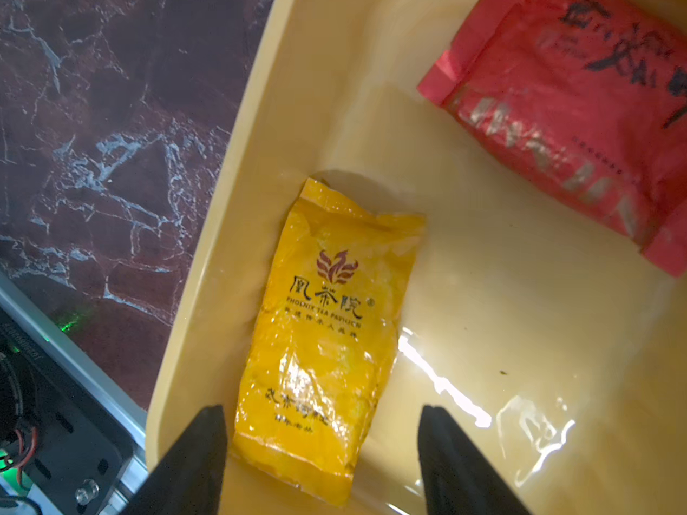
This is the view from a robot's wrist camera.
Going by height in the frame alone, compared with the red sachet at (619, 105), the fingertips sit lower.
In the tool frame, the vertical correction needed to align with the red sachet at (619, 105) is 0.067m up.
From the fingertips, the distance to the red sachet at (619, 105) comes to 0.120m.
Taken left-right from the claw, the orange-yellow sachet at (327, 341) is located 0.002m right.
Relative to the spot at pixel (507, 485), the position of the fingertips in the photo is higher.
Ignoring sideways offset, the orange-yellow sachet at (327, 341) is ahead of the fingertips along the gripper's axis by 0.042m.
